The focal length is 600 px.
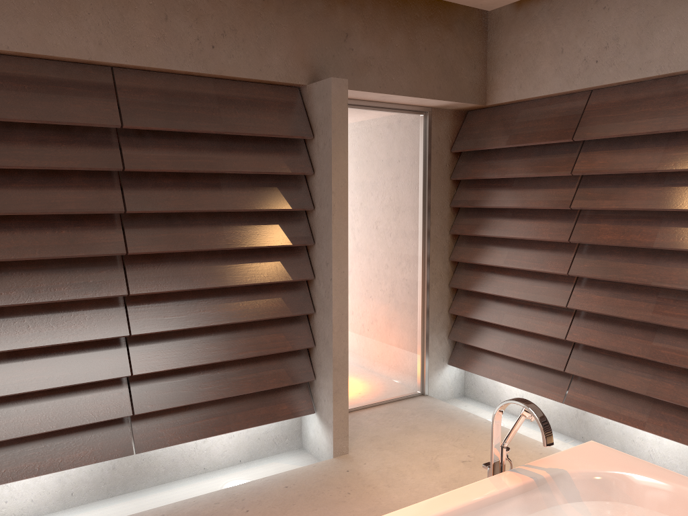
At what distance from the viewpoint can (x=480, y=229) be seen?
13.0 feet

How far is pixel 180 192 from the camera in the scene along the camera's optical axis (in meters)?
2.86

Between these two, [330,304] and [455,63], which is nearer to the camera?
[330,304]

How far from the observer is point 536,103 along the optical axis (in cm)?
369

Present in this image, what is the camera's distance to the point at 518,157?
3729 mm

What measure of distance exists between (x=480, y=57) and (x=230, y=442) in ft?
9.30

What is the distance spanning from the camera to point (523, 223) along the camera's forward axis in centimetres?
370

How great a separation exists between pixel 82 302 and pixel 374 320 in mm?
1880

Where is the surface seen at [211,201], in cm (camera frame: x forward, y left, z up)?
(292, 65, 28)

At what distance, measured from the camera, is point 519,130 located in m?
3.69

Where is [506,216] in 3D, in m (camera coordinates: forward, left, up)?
(3.85, -1.05, 0.27)

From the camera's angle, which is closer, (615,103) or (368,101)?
(615,103)

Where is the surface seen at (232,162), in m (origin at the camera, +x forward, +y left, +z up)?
(2.96, 0.56, 0.48)

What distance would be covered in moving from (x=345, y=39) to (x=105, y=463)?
8.33ft

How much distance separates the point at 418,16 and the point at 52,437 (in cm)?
300

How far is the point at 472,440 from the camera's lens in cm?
344

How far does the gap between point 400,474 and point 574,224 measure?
1.69 meters

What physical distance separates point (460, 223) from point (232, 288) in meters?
1.80

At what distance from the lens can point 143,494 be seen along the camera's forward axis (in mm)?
2963

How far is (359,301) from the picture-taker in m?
3.87

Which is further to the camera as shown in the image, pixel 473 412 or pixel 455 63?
pixel 473 412

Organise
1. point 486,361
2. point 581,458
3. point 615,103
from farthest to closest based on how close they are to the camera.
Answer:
point 486,361
point 615,103
point 581,458

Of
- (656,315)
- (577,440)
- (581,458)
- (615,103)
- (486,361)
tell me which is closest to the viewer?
(581,458)
